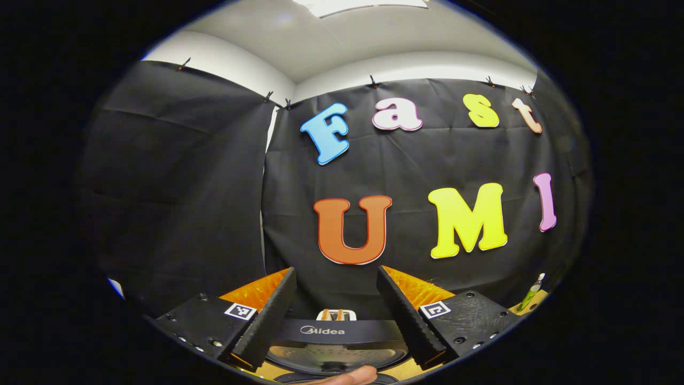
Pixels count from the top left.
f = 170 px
Prompt: Give the 3D distance separating the spot at pixel (x=270, y=183) and the spot at pixel (x=305, y=255).
[1] 16.6 inches [2] 27.7 inches
Response: [1]

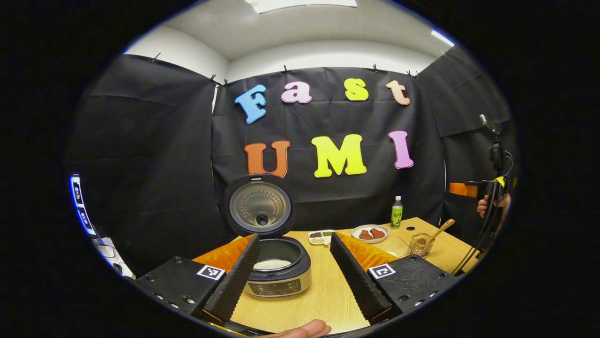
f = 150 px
Prompt: Give the 3D distance separating the spot at pixel (x=258, y=80) and the spot at pixel (x=244, y=137).
[1] 6.0 inches [2] 23.2 inches [3] 11.8 inches
Response: [2]

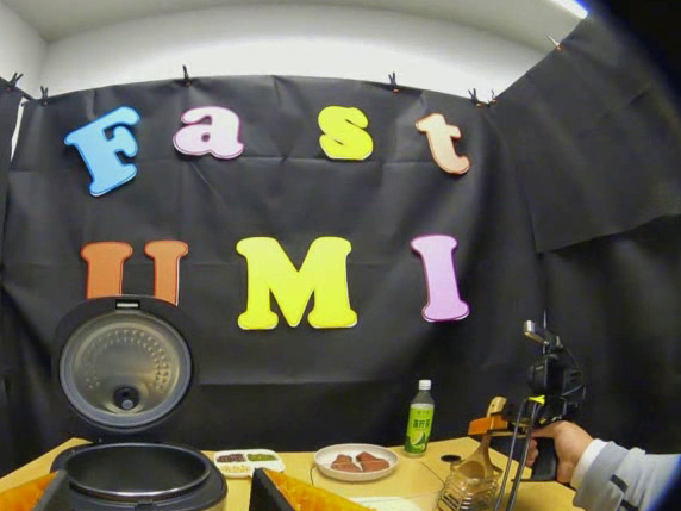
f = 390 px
Prompt: Give the 3D distance separating the spot at pixel (x=14, y=398) and the spot at pixel (x=373, y=94).
[1] 98.7 inches [2] 66.8 inches
Response: [2]

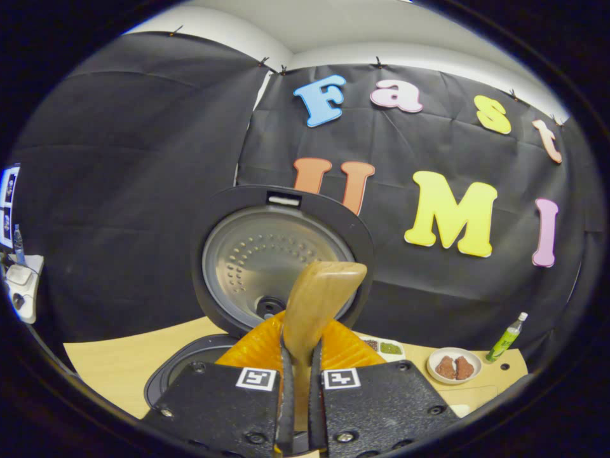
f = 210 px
Prompt: Give the 3D distance separating the spot at pixel (x=368, y=179) and the spot at pixel (x=168, y=144).
[1] 21.3 inches [2] 31.6 inches
Response: [2]

